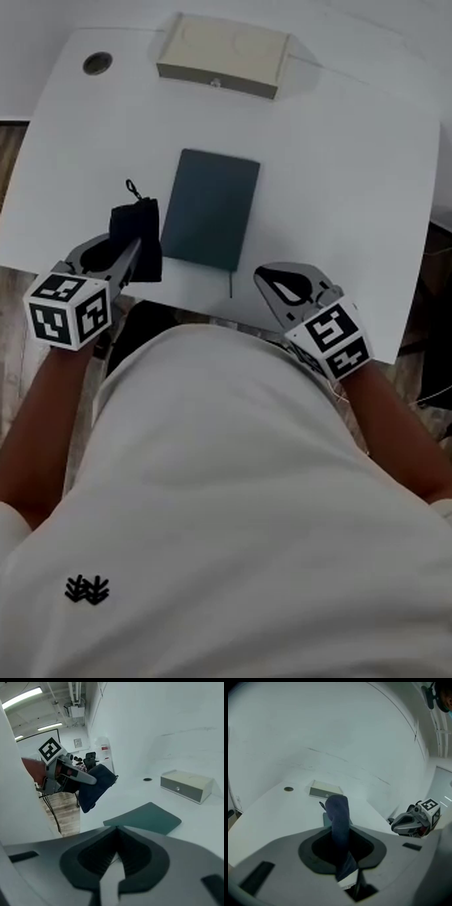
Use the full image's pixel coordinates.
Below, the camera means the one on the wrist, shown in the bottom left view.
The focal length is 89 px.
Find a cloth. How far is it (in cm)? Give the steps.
Location: (94, 786)
Edge pixels: (79, 802), (108, 769)
Apparent size = √((108 − 79)² + (802 − 769)²) = 44 px
Actual size ≈ 13.2 cm
Distance = focal length × actual size / apparent size = 89 × 13.2 / 44 = 26.7 cm
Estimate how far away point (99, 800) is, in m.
0.455
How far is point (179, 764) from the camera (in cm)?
46.3
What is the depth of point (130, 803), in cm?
39.1
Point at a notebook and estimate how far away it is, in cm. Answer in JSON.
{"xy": [146, 817], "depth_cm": 28.4}
